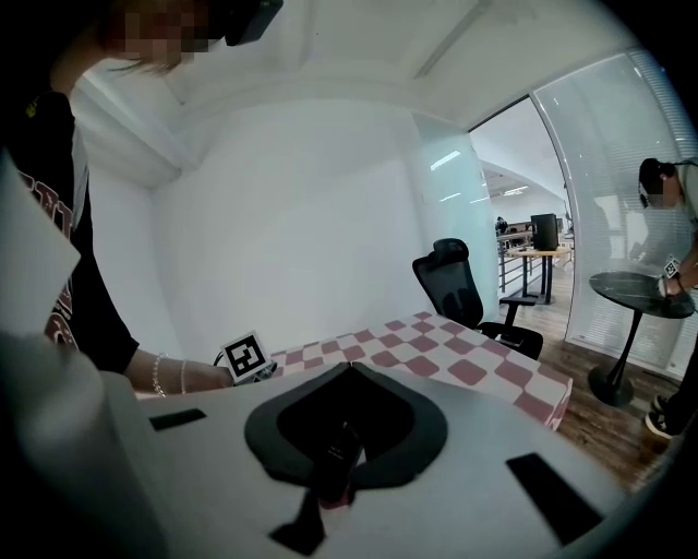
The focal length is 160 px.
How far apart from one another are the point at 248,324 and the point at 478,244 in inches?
89.63

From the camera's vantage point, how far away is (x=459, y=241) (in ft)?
3.257

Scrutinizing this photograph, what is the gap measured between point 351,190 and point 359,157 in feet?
0.997

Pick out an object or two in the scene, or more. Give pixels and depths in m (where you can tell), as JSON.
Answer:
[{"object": "round black table", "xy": [637, 294]}, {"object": "black office chair", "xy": [458, 278], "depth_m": 1.031}]

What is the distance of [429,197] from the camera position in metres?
1.307

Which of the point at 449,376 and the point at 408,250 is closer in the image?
the point at 449,376

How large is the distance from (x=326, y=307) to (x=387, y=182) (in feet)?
3.618

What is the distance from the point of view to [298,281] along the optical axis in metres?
1.146

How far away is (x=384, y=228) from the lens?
1.248m

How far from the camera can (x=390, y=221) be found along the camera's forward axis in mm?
1254

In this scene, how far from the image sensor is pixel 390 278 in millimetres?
1304

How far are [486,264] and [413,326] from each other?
1634 mm

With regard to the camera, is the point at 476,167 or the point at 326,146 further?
the point at 476,167

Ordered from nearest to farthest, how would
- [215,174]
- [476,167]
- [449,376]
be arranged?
1. [449,376]
2. [215,174]
3. [476,167]

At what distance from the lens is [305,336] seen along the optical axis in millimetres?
1198

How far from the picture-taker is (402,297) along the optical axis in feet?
4.418

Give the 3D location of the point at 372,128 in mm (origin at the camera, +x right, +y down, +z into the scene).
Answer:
(188, -1325, 1123)

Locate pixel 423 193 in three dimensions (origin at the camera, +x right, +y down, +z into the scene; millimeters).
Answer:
(645, -774, 1293)
